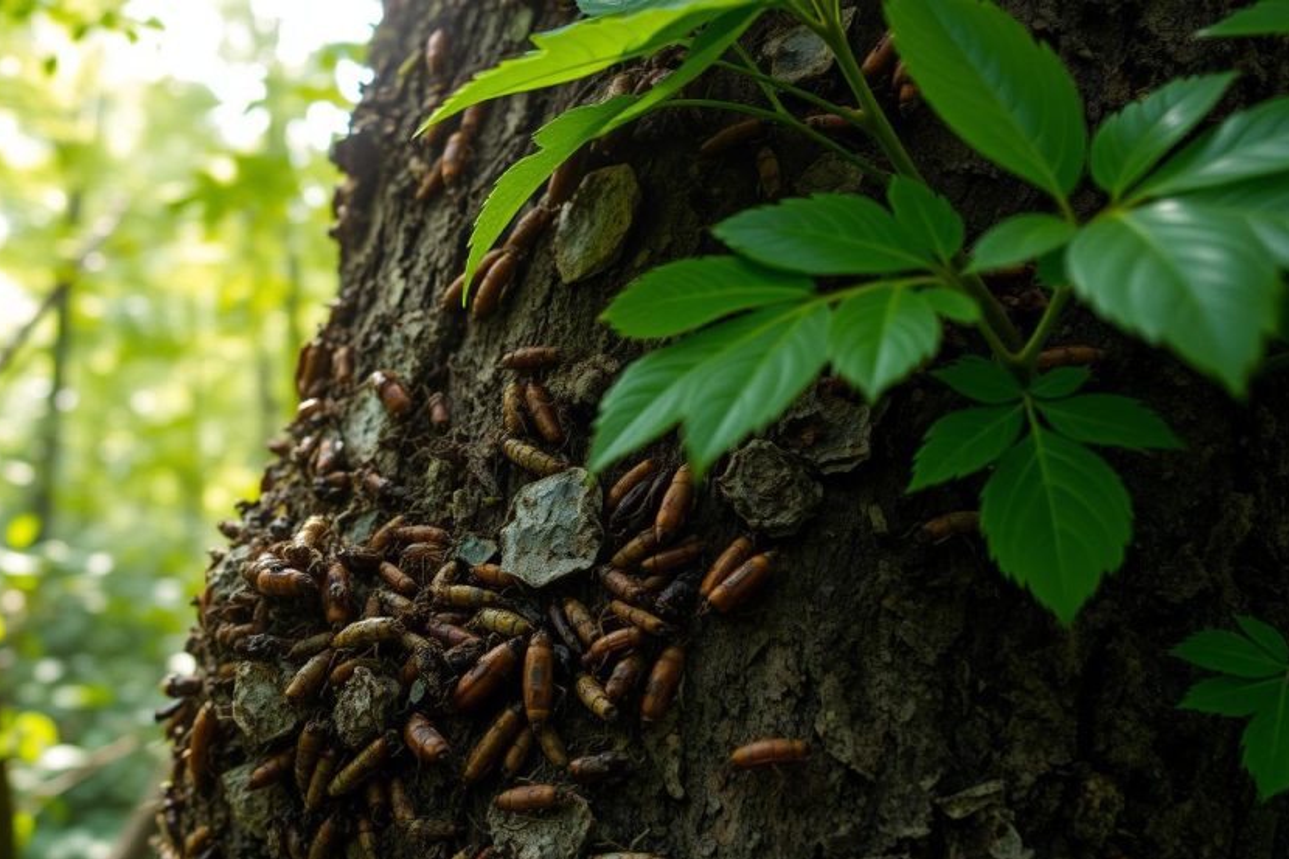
Out of the spot at (x=1090, y=752) and the green vine leaf at (x=698, y=295), closest to the camera is the green vine leaf at (x=698, y=295).
The real-world distance between the green vine leaf at (x=698, y=295) and the serrated leaf at (x=825, y=238) is approximately 4.3 cm.
Between the serrated leaf at (x=825, y=238) and the spot at (x=792, y=780), the greater distance from the camera belongs to the spot at (x=792, y=780).
